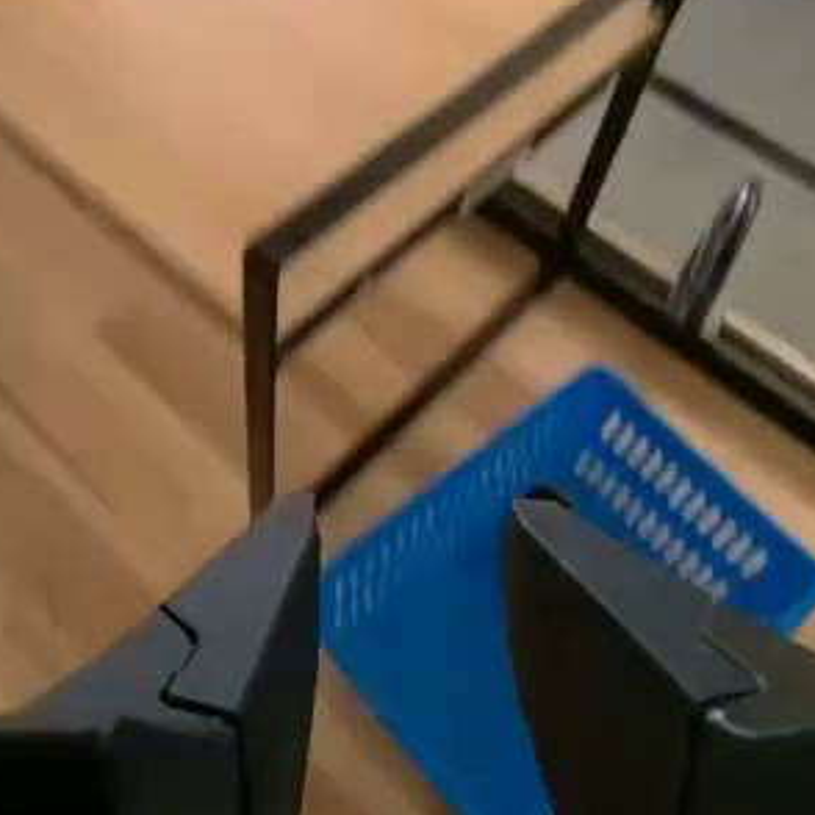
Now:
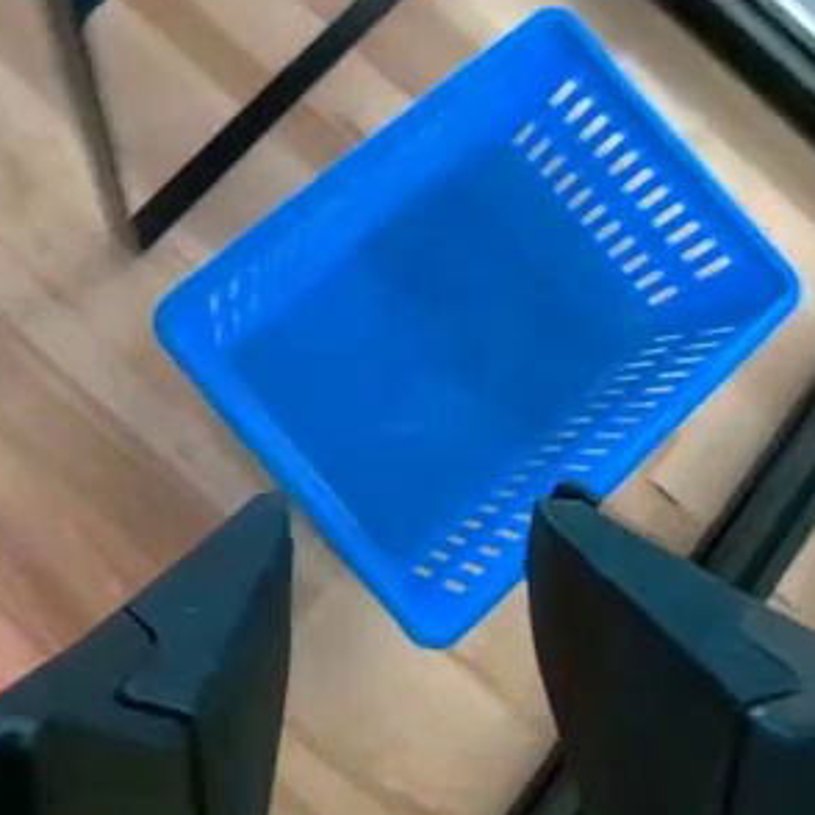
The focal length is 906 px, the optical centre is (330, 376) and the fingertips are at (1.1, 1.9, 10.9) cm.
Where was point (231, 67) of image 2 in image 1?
[345, 416]
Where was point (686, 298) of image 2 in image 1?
[735, 592]
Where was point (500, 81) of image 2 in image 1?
[558, 417]
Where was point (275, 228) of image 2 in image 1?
[384, 531]
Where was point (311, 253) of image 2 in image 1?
[413, 554]
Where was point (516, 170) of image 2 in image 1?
[578, 489]
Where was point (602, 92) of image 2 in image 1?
[640, 423]
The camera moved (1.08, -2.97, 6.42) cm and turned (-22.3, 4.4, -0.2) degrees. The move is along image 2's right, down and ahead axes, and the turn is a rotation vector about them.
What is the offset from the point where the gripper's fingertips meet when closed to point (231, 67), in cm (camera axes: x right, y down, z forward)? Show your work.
Match in image 1: (345, 416)
Lens distortion: small
With the camera's turn undone = (345, 416) rotated by (22.3, -4.4, 0.2) degrees = (274, 50)
Shift in x = 274 - 231 = 43 px
Pixels from centre = 274 - 330 = -56 px
Depth = (focal length · move right - pixels from centre · move ahead) / shift = (906 · 1.08 - (-56) · 6.42) / 43 = (978.48 - (-359.52)) / 43 = 1338 / 43 = 31.1 cm
Right of the camera = (x - centre x) · depth / focal length = (231 - 330) · 31.1 / 906 = -3.4 cm
Down from the camera = (y - centre y) · depth / focal length = (67 - 376) · 31.1 / 906 = -10.6 cm
From the fingertips = (right, down, depth) - fingertips = (-3.4, -10.6, 31.1) - (1.1, 1.9, 10.9) = (-4.5, -12.5, 20.2) cm
Between the fingers? no
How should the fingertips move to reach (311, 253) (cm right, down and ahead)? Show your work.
Match in image 1: (413, 554)
Lens distortion: small
With the camera's turn undone = (413, 554) rotated by (22.3, -4.4, 0.2) degrees = (342, 197)
Shift in y = 197 - 253 = -56 px
Pixels from centre = 197 - 376 = -179 px
Depth = (focal length · move down - pixels from centre · move ahead) / shift = (906 · (-2.97) - (-179) · 6.42) / (-56) = (-2690.82 - (-1149.18)) / (-56) = -1541.64 / (-56) = 27.5 cm
Right of the camera = (x - centre x) · depth / focal length = (311 - 330) · 27.5 / 906 = -0.6 cm
Down from the camera = (y - centre y) · depth / focal length = (253 - 376) · 27.5 / 906 = -3.7 cm
From the fingertips = (right, down, depth) - fingertips = (-0.6, -3.7, 27.5) - (1.1, 1.9, 10.9) = (-1.7, -5.6, 16.6) cm
Between the fingers? no
